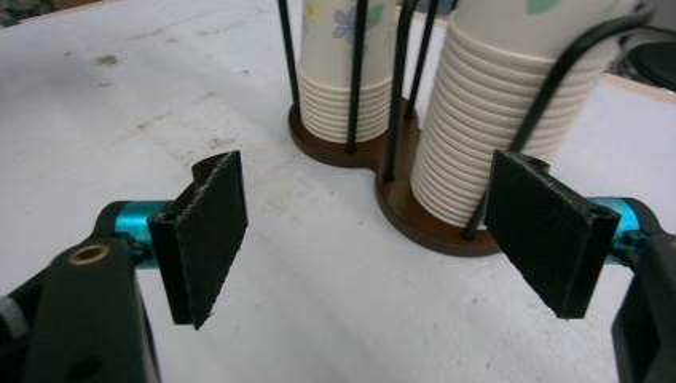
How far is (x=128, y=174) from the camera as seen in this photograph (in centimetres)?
25.2

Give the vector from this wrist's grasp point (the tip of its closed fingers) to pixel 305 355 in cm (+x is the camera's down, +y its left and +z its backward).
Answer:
(7.3, 2.4, -5.6)

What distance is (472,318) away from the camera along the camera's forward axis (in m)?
0.18

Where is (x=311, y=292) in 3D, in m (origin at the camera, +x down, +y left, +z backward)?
(0.056, 0.014, -0.191)

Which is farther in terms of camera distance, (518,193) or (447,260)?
(447,260)

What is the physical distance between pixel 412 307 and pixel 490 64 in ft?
0.41

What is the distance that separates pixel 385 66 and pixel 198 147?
15.6 centimetres

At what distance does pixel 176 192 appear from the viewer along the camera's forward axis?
0.788 feet

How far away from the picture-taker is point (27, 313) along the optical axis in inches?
2.50

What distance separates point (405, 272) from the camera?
200 millimetres

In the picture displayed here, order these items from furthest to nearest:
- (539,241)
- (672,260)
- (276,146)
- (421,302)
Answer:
(276,146)
(421,302)
(539,241)
(672,260)

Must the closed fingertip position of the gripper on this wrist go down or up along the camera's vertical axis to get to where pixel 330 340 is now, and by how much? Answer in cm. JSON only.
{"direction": "down", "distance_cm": 6.8}

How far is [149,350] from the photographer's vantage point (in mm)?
49

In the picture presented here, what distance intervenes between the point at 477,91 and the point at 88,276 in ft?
0.50

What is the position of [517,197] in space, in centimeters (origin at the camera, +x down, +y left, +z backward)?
(0.2, -4.9, -9.4)

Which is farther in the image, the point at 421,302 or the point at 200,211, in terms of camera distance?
the point at 421,302

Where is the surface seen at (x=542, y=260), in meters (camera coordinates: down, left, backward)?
(0.017, -0.049, -0.082)

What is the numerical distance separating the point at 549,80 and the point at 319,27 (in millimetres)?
133

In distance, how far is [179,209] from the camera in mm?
74

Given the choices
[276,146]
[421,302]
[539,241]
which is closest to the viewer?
[539,241]

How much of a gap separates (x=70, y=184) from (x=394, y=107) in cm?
23.2

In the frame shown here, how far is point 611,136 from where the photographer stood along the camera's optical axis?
0.29 meters

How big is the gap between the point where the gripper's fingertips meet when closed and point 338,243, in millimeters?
104

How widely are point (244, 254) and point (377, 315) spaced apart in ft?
0.28

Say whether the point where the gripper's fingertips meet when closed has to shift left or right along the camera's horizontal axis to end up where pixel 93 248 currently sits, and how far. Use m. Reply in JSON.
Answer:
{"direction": "left", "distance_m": 0.057}

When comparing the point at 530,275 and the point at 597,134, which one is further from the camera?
the point at 597,134

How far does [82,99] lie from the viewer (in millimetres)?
320
